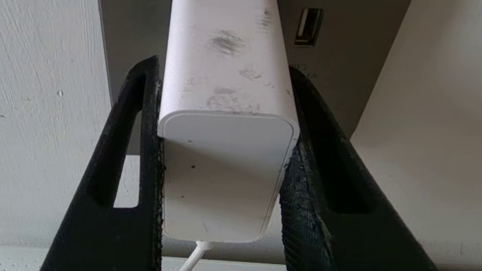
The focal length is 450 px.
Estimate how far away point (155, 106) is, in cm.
10.9
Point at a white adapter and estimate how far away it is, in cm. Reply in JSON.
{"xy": [228, 119], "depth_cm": 9.4}
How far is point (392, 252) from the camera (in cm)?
7.3
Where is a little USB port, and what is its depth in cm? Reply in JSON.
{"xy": [311, 14], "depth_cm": 12.4}
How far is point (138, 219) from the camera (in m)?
0.080
